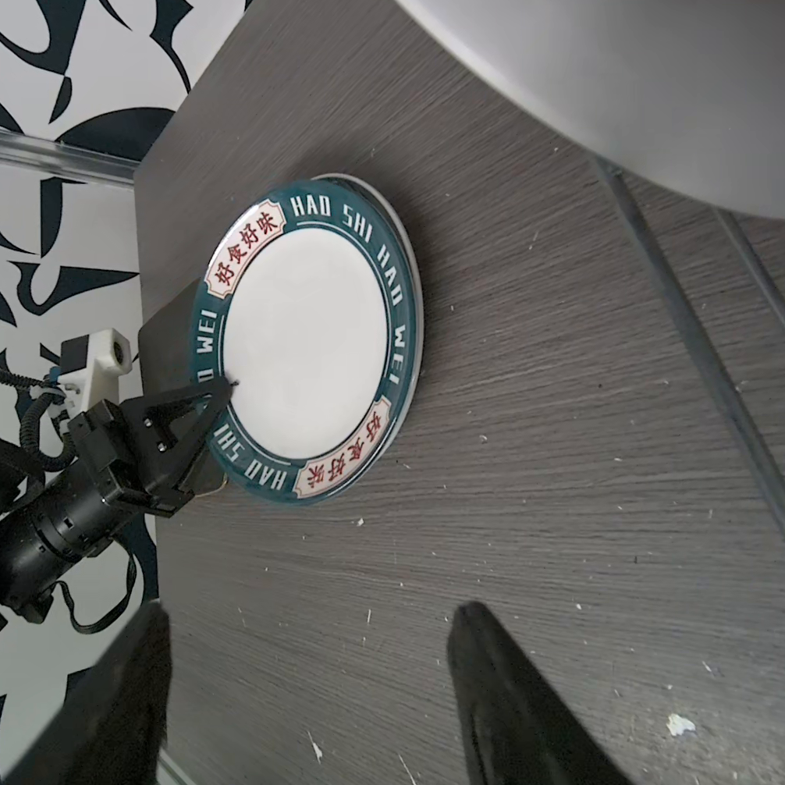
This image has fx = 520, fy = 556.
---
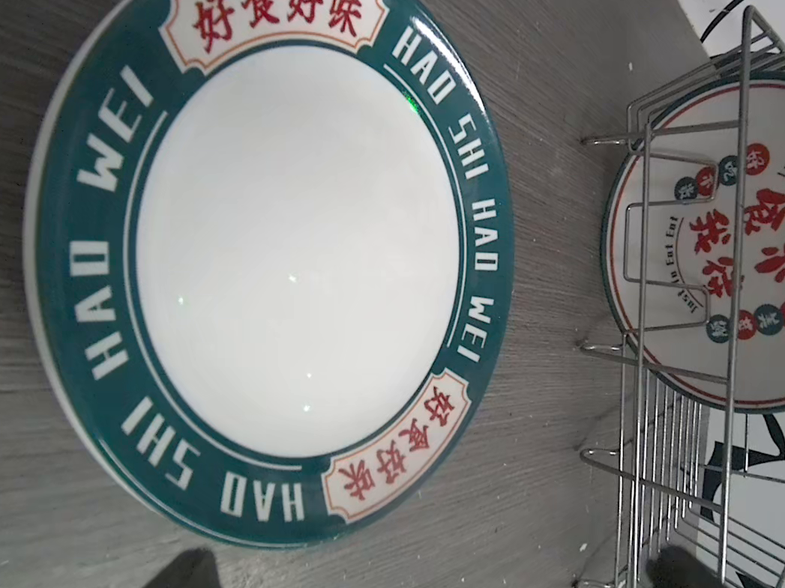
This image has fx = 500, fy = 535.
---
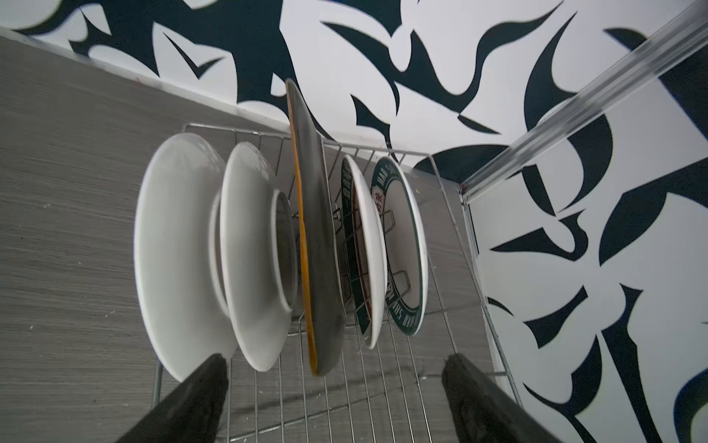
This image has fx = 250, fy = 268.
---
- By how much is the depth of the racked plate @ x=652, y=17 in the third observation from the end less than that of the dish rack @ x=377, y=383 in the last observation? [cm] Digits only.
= 22.8
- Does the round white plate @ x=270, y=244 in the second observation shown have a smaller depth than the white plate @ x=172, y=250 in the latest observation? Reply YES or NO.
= NO
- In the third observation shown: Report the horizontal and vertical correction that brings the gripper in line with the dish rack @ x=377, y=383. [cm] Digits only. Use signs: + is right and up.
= (5.4, -23.5)
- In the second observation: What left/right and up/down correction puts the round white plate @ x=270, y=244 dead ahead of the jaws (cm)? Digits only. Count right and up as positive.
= (-5.6, 1.9)
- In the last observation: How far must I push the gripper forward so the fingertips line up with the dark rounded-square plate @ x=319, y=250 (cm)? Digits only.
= 6.4
